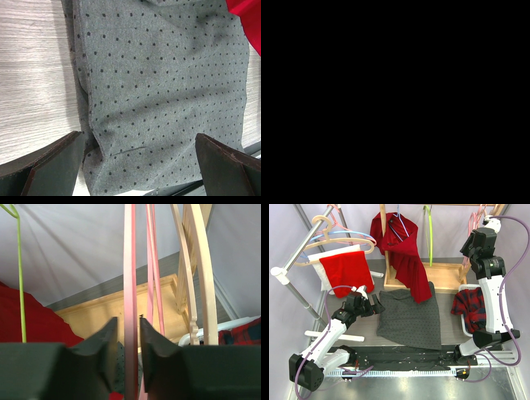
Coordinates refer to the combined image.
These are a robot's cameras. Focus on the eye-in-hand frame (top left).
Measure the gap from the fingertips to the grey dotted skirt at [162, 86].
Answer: About 17.9 cm
